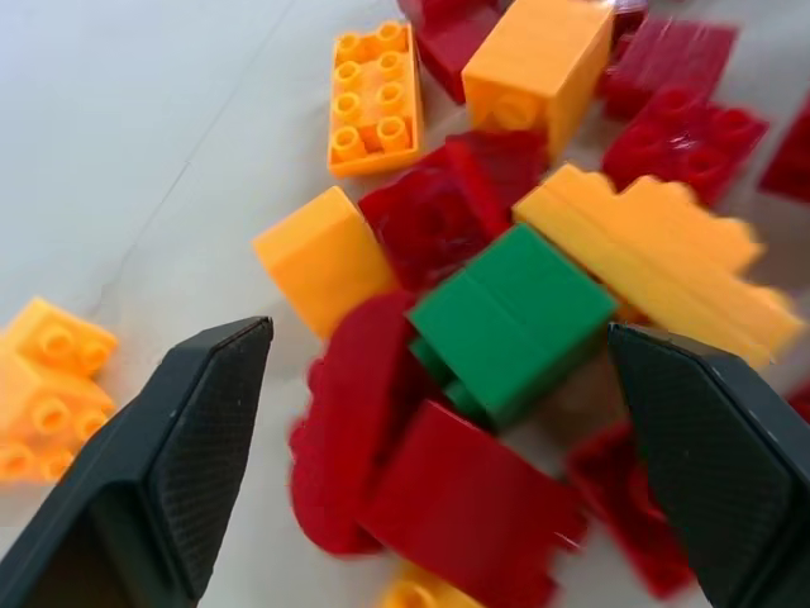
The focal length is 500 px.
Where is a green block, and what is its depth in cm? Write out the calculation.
Pixel: (514, 319)
Edge pixels: (455, 377), (570, 261)
Span in the image = √((570 - 455)² + (377 - 261)²) = 163 px
Physical span ≈ 3.6 cm
Depth = focal length · physical span / span in the image = 500 · 3.6 / 163 = 11.0 cm
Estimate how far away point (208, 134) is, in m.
0.225
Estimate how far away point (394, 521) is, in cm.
10.0
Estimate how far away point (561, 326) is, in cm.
10.5
